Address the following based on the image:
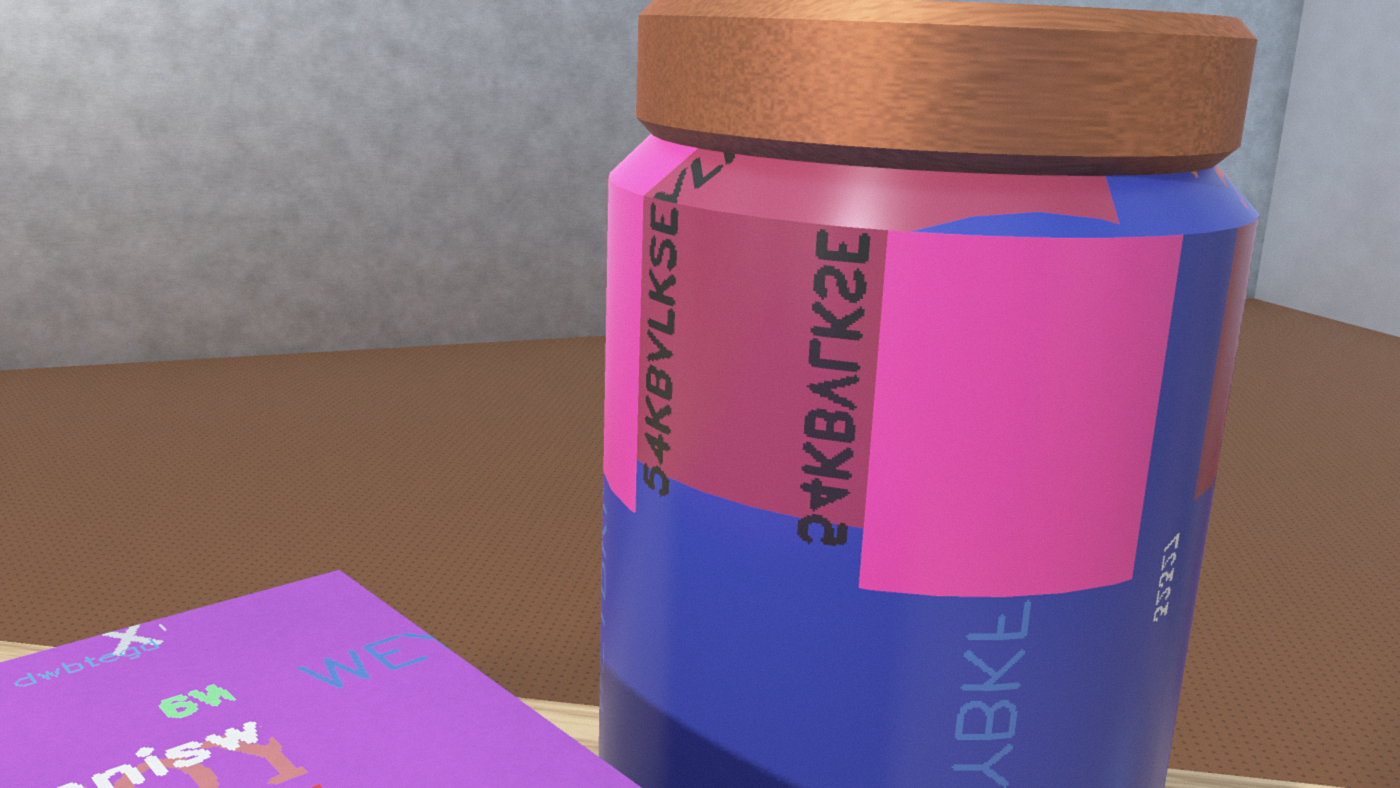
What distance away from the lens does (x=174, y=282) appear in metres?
2.649

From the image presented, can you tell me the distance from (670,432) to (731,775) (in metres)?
0.038

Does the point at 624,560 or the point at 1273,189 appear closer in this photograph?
the point at 624,560

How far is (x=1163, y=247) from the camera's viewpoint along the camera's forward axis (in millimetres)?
115

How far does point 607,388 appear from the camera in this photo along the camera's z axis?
5.75 inches

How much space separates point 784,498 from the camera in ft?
0.401

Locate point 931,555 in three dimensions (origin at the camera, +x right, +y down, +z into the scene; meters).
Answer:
(0.022, 0.016, 0.120)

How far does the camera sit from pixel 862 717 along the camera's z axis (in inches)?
4.94

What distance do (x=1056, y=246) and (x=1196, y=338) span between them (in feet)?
0.070

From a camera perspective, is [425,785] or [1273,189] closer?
[425,785]

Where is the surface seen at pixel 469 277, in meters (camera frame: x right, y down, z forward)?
(-0.538, -0.272, 2.890)

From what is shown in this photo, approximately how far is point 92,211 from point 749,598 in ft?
9.056

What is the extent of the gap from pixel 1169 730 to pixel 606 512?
0.231 ft

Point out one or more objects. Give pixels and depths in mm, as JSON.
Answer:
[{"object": "jar", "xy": [915, 390], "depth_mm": 115}]

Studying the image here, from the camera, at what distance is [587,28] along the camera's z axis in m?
2.834

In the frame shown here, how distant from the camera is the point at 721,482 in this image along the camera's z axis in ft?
0.413

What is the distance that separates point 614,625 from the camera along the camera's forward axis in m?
0.148

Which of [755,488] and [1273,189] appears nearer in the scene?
[755,488]
